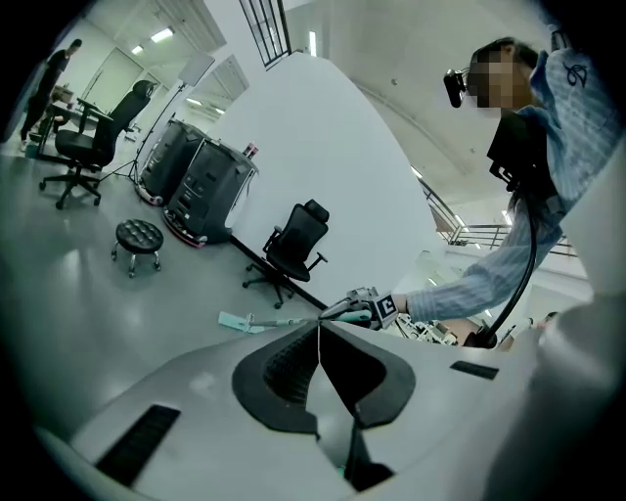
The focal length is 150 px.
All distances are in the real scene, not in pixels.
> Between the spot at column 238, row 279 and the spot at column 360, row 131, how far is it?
8.1 ft
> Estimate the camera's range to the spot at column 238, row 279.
4.7 ft
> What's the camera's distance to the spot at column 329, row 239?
6.4 ft
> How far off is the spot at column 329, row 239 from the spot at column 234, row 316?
4.6 ft
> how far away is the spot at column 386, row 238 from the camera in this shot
6.4 ft
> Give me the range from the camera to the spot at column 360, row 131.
5.6 ft
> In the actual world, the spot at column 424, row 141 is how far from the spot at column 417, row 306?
21.9 ft
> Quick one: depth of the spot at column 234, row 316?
3.2 ft
